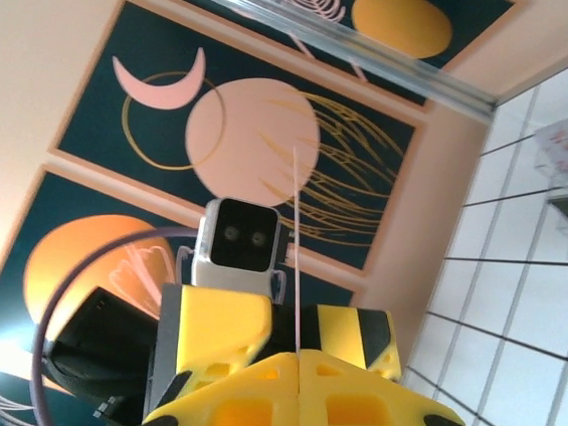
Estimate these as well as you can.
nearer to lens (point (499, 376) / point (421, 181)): Point (499, 376)
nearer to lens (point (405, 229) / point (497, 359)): Point (497, 359)
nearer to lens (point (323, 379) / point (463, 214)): Point (323, 379)
